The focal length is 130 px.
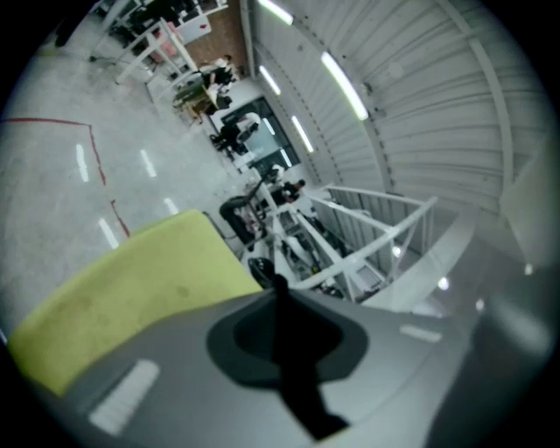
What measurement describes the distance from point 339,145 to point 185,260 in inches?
150.77

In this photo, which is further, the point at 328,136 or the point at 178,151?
the point at 328,136

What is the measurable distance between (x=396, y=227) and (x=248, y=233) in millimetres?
1231

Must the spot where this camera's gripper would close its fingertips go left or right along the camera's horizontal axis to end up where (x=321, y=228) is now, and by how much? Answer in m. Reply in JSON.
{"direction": "right", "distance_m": 0.574}

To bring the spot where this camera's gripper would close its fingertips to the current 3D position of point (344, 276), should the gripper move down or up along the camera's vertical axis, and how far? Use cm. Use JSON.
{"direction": "down", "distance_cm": 29.0}

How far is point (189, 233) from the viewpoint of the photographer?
0.827 ft

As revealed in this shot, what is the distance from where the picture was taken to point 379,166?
1.873m

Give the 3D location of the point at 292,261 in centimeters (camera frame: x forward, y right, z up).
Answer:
(135.3, 11.4, -39.1)

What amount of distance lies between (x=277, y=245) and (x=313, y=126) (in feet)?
12.680

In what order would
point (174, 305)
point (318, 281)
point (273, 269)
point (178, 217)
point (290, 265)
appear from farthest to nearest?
point (273, 269)
point (290, 265)
point (318, 281)
point (178, 217)
point (174, 305)

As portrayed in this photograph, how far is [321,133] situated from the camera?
3.289 m

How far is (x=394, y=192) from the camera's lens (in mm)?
2046

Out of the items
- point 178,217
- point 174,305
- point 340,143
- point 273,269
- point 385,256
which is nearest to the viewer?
point 174,305

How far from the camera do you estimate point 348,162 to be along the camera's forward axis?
299.6 cm

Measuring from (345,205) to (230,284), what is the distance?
227.7cm

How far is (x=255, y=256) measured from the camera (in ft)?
5.397

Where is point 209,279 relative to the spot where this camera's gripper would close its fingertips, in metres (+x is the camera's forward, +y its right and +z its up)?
(0.132, -0.158, -0.062)

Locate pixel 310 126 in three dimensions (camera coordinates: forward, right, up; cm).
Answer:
(348.6, 87.9, 303.9)

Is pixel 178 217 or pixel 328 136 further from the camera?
pixel 328 136

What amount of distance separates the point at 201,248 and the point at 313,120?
14.339ft

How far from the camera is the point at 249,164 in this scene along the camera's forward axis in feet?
16.217

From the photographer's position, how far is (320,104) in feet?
8.108

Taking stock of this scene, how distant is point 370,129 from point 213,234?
2662 mm

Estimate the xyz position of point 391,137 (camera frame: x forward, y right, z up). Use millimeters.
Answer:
(1482, 1722, 1360)

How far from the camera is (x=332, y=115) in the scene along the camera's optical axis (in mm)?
2388

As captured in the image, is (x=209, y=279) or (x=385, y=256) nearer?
(x=209, y=279)

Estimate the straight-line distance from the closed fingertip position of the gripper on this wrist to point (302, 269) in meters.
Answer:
1.383
